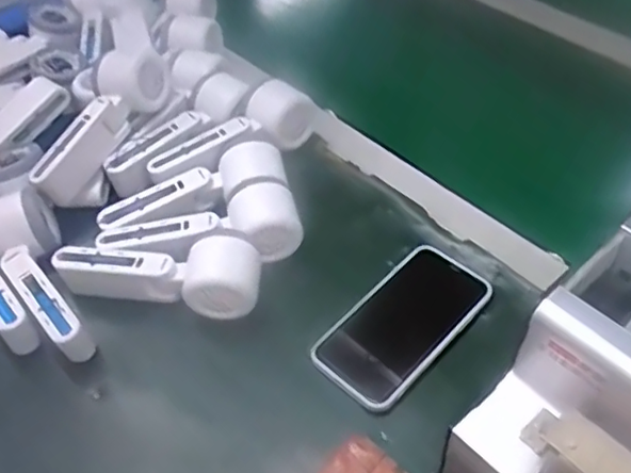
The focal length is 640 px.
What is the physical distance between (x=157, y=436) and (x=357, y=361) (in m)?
0.153

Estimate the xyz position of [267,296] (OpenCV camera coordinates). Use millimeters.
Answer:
(-39, 48, 514)

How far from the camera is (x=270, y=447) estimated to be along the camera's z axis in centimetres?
44.6

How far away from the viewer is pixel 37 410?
0.468 meters

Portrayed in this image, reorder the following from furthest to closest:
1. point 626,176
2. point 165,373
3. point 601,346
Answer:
point 626,176, point 165,373, point 601,346

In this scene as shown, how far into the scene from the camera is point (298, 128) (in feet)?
2.032

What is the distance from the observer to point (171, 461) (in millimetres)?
447

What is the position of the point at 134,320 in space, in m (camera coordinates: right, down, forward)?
(-0.145, 0.067, 0.518)

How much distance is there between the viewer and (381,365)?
472 mm

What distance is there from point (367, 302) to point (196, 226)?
15.0 centimetres

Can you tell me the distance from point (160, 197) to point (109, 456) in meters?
0.209

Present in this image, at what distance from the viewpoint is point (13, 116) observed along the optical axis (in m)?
0.588

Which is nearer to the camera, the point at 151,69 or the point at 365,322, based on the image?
the point at 365,322

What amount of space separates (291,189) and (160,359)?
0.595 ft

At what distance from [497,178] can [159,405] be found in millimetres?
999

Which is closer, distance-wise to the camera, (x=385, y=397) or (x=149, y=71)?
(x=385, y=397)

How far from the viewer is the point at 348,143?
2.088ft

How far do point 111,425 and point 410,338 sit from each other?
0.748ft

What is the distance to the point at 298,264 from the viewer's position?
0.528m

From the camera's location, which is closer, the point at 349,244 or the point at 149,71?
the point at 349,244

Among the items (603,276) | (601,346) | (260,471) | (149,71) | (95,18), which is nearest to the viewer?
(601,346)

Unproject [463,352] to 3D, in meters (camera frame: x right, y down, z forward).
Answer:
(0.111, 0.087, 0.486)

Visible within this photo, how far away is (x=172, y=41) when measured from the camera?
68.1 centimetres
